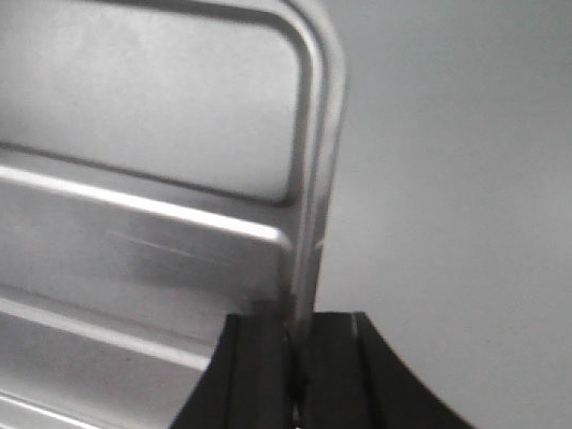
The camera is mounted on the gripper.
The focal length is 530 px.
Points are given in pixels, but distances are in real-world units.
the spot at pixel (355, 329) to the spot at pixel (233, 110) straight line - 5.5 cm
the spot at pixel (355, 329) observed depth - 10.6 cm
the spot at pixel (80, 346) depth estimate - 15.8 cm
farther from camera (the spot at pixel (233, 110) vs the spot at pixel (74, 324)) - the spot at pixel (74, 324)
camera-to-spot at pixel (83, 1) distance - 12.2 cm
